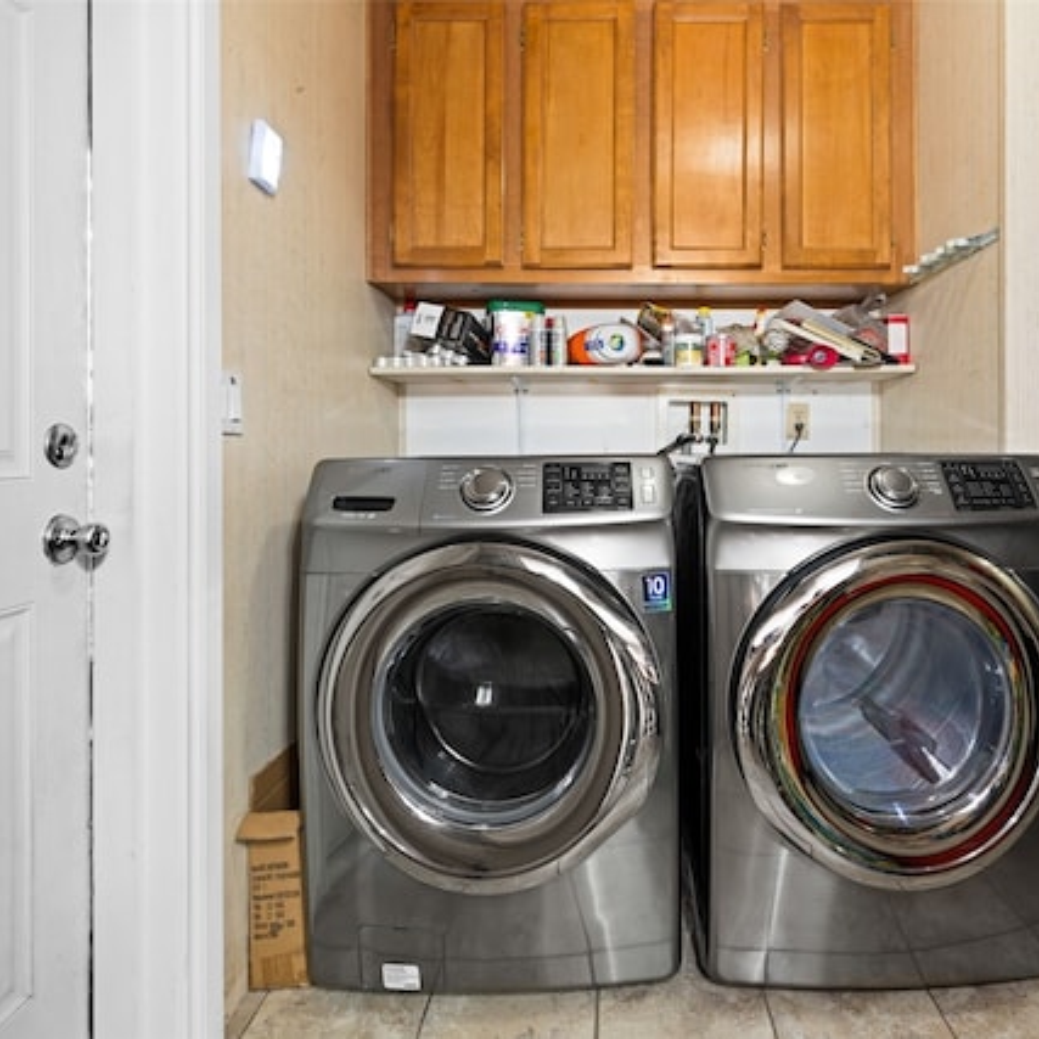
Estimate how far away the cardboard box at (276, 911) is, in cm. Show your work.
Edges: (268, 811), (279, 989)
Physical span ≈ 32.8 cm
Span in pixels = √((279 − 268)² + (989 − 811)²) = 178 px
Focal length ≈ 860 px
Distance from the camera = focal length × physical span / span in pixels = 860 × 32.8 / 178 = 158.5 cm
